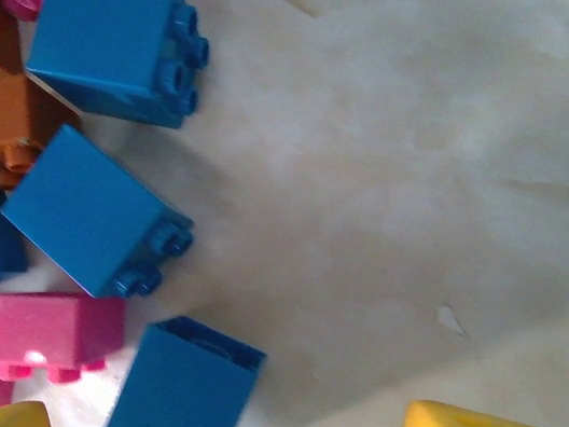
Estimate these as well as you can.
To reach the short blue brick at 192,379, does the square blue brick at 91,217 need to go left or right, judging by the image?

right

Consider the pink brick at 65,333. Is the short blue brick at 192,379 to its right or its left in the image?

right

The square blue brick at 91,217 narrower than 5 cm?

yep

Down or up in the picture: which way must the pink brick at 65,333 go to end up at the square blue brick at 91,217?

up

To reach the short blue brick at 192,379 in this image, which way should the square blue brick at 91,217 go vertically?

down

